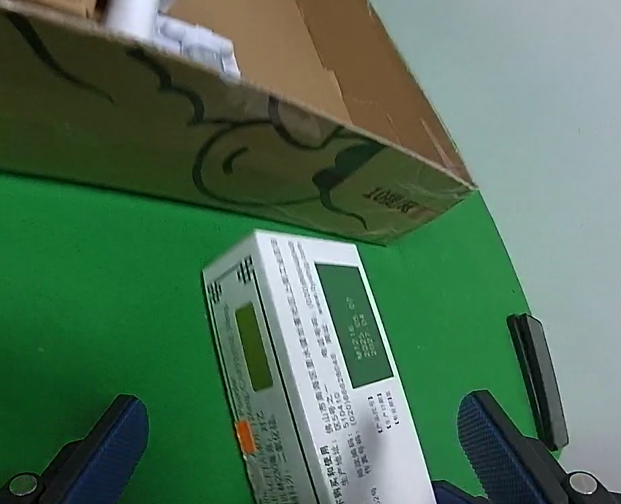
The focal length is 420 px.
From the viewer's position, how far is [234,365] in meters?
0.14

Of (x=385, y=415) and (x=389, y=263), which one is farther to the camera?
(x=389, y=263)

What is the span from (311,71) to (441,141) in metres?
0.12

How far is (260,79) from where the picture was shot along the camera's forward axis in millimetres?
254

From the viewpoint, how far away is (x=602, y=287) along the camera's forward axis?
528mm

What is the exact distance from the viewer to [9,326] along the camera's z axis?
9.7cm

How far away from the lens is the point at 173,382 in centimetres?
13.2

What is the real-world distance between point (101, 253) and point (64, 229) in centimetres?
1.6

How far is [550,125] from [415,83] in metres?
0.47

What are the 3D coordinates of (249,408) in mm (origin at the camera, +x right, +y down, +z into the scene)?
(-21, 54, 135)

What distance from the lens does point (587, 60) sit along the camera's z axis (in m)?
0.55

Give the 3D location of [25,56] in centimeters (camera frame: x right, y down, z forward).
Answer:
(-7.0, -4.9, 7.6)

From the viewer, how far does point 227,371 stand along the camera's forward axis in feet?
0.47

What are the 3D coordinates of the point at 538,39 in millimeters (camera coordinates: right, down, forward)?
(426, -404, 615)

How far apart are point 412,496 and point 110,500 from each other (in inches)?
4.37

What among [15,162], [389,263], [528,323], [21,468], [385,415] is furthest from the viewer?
[528,323]

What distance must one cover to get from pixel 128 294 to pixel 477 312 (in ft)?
1.10

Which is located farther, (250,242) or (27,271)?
(250,242)

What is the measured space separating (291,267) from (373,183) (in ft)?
0.23

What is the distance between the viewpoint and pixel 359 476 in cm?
12.2

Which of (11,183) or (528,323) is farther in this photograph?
(528,323)

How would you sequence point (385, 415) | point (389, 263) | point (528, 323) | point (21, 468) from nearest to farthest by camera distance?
point (21, 468) < point (385, 415) < point (389, 263) < point (528, 323)

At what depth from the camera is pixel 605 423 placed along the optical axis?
48.7 cm
